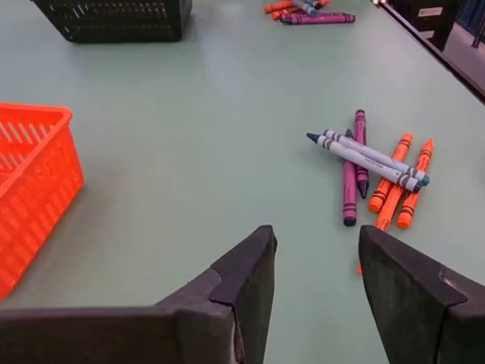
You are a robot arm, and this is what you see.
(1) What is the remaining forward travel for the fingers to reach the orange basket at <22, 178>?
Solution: 6.3cm
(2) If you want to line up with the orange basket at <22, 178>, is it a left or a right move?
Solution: left
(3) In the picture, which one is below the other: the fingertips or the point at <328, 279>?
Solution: the point at <328, 279>
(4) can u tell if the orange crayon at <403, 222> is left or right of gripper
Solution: right
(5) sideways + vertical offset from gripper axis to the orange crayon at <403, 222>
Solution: right: 6.3cm / down: 3.7cm
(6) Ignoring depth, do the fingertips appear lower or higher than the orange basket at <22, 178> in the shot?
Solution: lower
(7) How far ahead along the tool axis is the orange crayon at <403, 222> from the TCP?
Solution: 9.0cm
